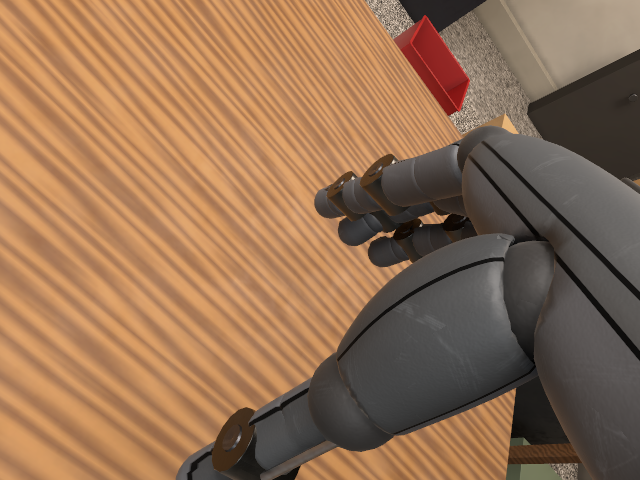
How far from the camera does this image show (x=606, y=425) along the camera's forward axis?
0.06 metres

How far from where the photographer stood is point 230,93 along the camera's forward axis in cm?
57.8

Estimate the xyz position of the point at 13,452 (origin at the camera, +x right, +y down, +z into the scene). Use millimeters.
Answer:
(-199, 138, 339)

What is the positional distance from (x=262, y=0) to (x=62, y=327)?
0.48 meters

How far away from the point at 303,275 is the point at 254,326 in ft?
0.30

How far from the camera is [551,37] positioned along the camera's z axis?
360.3cm

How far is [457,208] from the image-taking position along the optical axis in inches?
5.90

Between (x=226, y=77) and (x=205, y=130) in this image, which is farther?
(x=226, y=77)

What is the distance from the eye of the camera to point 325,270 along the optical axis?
0.60 metres

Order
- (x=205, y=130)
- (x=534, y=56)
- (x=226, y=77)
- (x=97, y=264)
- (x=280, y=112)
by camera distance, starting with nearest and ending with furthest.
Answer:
(x=97, y=264), (x=205, y=130), (x=226, y=77), (x=280, y=112), (x=534, y=56)

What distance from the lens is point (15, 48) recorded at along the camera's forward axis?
0.42m

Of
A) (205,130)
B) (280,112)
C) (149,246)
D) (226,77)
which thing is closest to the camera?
(149,246)

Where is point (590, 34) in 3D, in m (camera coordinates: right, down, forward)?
(1.823, -1.385, 3.506)

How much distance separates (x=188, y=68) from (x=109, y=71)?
0.300 feet

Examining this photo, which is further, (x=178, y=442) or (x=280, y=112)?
(x=280, y=112)

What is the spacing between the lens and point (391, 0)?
2.75 meters

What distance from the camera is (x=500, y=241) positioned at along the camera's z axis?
8.1 centimetres

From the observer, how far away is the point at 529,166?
93 mm

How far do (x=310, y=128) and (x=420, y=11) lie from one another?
246.8 cm

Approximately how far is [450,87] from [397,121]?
1745 millimetres

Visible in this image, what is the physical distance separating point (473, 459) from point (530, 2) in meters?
3.60

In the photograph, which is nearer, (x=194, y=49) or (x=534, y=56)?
(x=194, y=49)

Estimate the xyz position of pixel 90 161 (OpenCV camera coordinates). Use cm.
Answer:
(-19.3, -6.6, 43.8)
